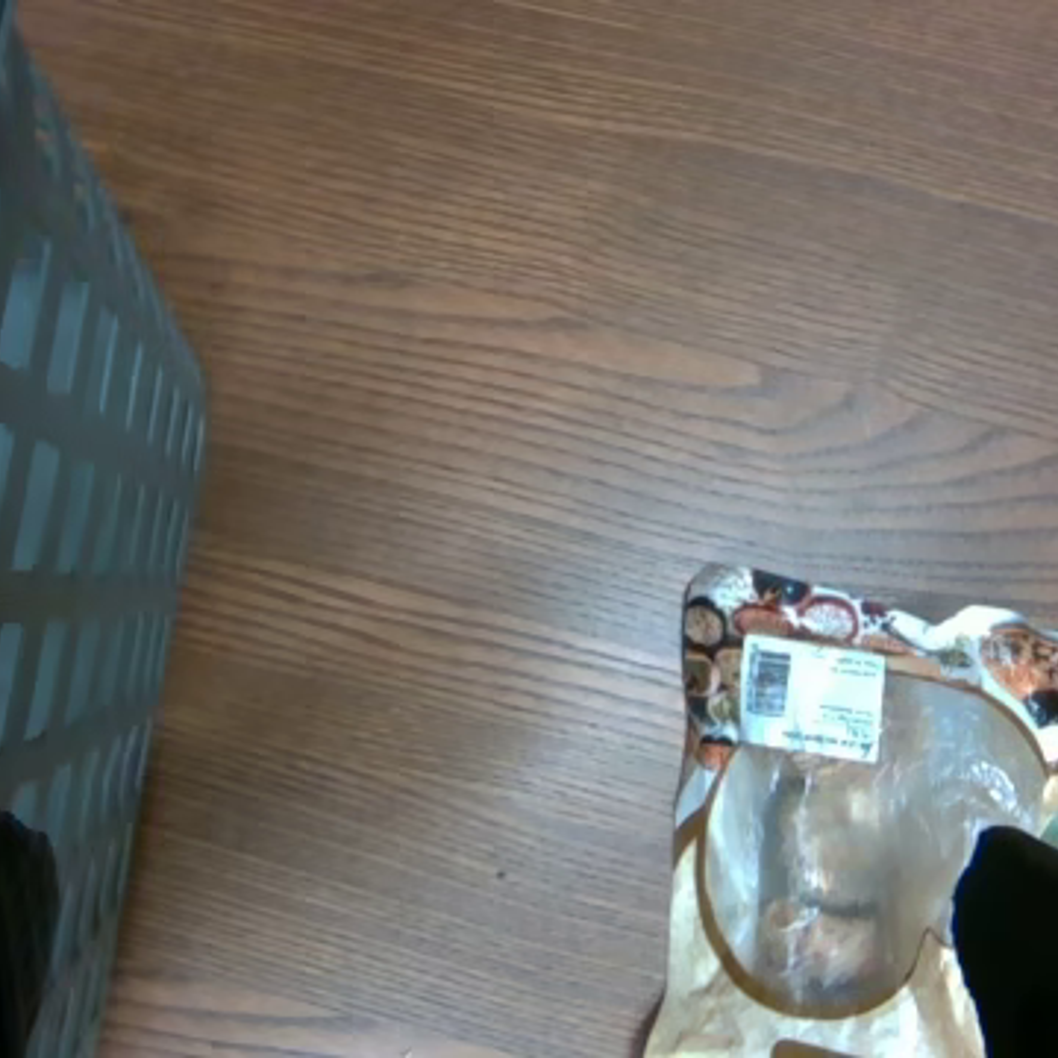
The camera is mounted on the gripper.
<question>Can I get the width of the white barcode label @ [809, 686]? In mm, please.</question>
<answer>48 millimeters.</answer>
